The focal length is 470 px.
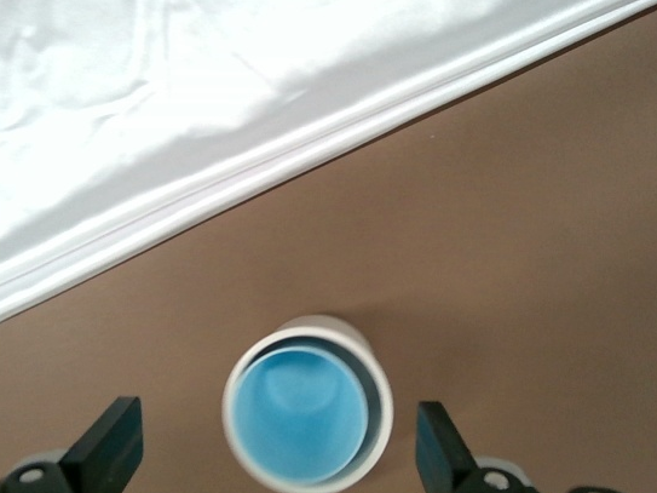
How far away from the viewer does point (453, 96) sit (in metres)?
0.340

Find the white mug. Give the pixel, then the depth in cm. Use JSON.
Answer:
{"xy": [236, 376], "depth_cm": 26.4}

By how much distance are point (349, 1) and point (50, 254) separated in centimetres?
29.4

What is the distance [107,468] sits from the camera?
0.405 feet

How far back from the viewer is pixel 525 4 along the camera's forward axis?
339 mm

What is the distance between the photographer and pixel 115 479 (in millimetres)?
129

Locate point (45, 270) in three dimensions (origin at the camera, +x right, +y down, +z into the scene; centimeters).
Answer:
(-21.7, 1.8, 34.8)

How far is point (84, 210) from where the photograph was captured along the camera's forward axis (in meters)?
0.348

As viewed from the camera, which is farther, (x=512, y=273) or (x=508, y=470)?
(x=512, y=273)

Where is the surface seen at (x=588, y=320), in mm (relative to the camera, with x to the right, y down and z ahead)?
(183, 52, 335)

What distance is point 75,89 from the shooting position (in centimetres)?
35.3

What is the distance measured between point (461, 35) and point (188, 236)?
24.9 cm

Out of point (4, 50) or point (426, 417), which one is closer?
point (426, 417)

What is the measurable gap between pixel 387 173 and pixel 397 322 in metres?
0.108

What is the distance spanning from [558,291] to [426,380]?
0.113 m

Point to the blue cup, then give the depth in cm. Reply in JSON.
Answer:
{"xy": [297, 414], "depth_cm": 30.6}

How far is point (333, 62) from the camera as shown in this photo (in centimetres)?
34.4

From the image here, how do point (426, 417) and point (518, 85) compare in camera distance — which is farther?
point (518, 85)

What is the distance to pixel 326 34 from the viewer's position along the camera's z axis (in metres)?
0.345
